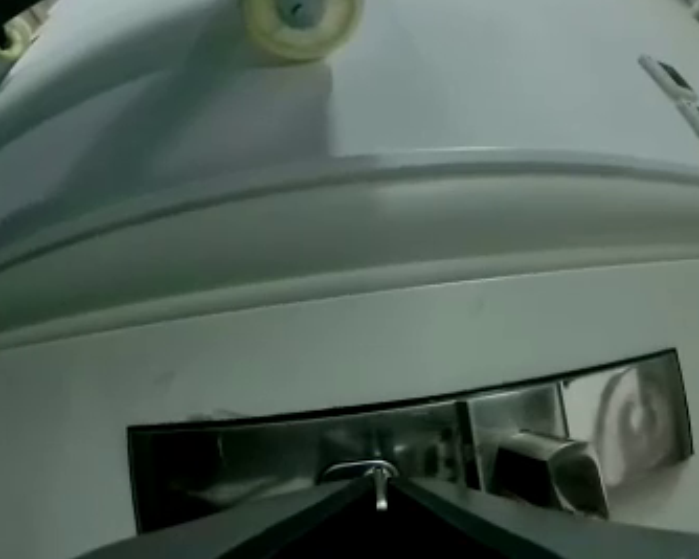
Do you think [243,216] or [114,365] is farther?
[243,216]

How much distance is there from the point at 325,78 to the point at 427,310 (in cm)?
27.9

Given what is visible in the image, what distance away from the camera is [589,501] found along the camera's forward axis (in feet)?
0.23

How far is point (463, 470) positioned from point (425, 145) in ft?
0.78

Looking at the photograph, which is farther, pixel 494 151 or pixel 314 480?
pixel 494 151

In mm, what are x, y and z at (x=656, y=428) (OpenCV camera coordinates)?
(167, 76, 116)

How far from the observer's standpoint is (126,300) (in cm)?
19.2

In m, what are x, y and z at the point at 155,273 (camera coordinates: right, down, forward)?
(-0.133, -0.007, 0.203)

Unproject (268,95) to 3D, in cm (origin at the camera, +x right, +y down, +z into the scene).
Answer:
(-8.2, -18.8, 30.2)

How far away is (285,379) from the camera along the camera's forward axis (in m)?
0.15

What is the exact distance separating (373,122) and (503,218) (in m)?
0.15

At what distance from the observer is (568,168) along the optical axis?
0.709 ft

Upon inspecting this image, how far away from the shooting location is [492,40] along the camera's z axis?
33.7 centimetres

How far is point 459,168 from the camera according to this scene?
22.2cm

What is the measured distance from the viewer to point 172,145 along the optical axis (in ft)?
0.93

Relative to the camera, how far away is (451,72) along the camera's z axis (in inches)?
11.92

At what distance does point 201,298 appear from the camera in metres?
0.19

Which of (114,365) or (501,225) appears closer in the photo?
(114,365)

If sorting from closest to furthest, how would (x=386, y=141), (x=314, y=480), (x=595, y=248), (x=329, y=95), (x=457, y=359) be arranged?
(x=314, y=480) → (x=457, y=359) → (x=595, y=248) → (x=386, y=141) → (x=329, y=95)

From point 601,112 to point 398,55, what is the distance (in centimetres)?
23.2

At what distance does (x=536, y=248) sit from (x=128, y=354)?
0.863 ft

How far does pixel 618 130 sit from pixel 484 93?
5.95 inches

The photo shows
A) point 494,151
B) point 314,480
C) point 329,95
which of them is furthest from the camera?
point 329,95
